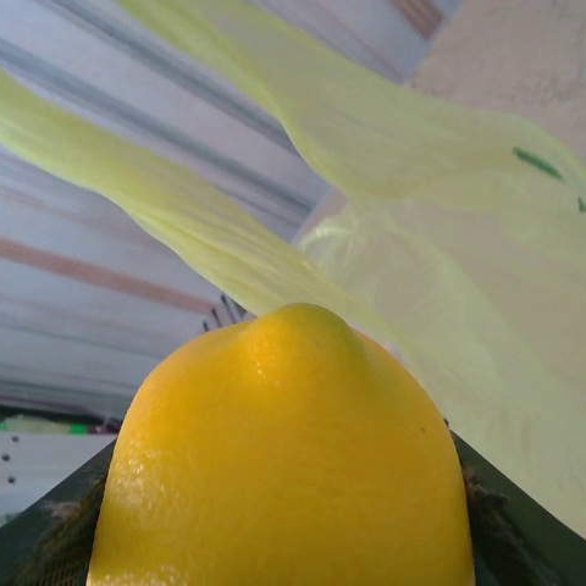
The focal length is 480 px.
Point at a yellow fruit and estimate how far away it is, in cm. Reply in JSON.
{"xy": [282, 457], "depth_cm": 7.1}
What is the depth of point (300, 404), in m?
0.077
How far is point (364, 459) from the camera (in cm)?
7.3
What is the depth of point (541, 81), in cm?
45.0
